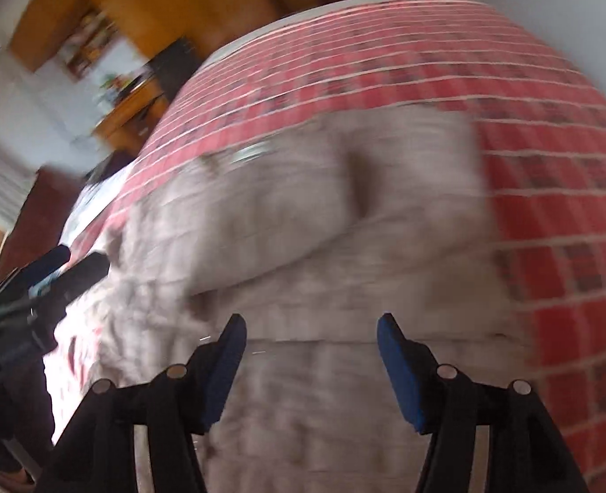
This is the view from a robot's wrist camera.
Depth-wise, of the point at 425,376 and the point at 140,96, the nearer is the point at 425,376.
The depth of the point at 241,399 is 7.5 inches.
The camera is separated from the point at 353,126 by 10.9 inches.
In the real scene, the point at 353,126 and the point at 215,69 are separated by 25.8 inches, point to point.
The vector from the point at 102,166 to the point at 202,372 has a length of 129.8 inches.
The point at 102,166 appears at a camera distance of 91.4 inches.
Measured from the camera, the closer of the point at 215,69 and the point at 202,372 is the point at 202,372.
